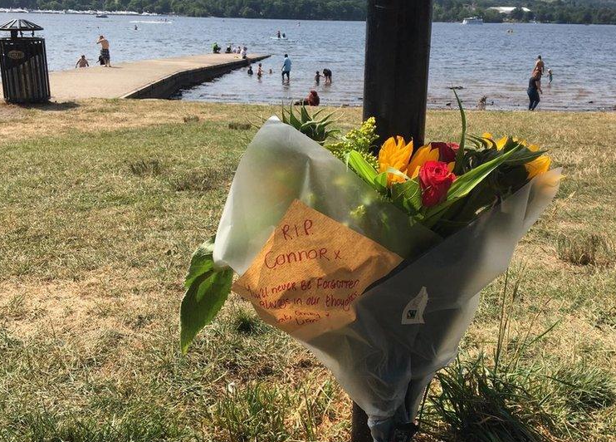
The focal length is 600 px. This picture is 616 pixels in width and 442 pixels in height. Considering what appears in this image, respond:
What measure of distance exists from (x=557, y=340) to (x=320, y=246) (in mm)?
2249

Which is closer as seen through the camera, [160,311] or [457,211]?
[457,211]

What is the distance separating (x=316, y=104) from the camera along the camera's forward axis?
18365mm

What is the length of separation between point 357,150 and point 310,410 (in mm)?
1301

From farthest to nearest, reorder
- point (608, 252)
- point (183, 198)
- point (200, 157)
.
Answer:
point (200, 157), point (183, 198), point (608, 252)

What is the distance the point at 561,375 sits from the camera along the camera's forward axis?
108 inches

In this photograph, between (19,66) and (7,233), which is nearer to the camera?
(7,233)

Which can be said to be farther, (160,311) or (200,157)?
(200,157)

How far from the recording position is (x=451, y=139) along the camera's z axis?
355 inches

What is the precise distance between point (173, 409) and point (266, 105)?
13372 mm

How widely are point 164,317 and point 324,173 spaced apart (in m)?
2.32

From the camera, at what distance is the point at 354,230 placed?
4.96 feet

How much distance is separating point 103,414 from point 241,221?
4.94 ft

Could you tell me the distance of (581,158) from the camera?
7881 mm

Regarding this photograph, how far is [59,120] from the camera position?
439 inches

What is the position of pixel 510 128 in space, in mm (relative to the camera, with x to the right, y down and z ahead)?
(3741, -1706, 10842)

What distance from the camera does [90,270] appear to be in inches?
165

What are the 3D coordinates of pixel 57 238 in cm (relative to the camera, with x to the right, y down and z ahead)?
(-195, 13, 475)

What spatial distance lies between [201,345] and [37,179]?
13.8 ft

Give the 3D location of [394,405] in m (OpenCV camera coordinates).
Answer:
(0.27, 0.58, 1.88)

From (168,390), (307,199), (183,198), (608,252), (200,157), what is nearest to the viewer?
(307,199)

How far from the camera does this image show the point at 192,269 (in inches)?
74.2

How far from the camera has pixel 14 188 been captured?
6176 mm
